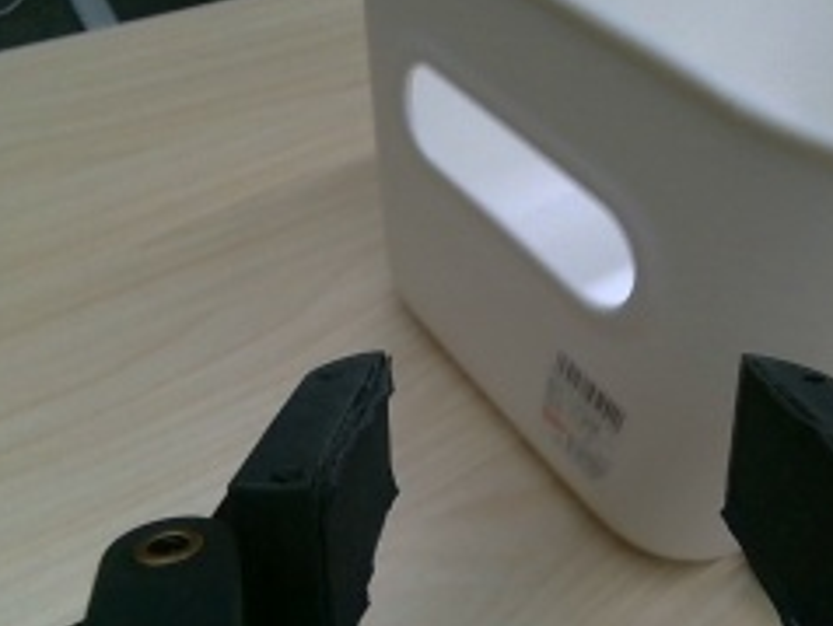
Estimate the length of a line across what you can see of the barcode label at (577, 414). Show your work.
Actual span ≈ 2.4 cm
Opposite edges: (548, 384), (612, 449)
Apparent span = √((612 − 548)² + (449 − 384)²) = 91 px
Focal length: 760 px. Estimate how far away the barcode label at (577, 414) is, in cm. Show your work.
Distance from the camera = focal length × actual span / apparent span = 760 × 2.4 / 91 = 20.0 cm
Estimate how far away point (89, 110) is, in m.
0.352
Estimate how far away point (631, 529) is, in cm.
21.2
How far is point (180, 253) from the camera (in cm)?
29.6
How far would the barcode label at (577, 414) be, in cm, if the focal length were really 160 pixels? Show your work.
Distance from the camera = focal length × actual span / apparent span = 160 × 2.4 / 91 = 4.2 cm
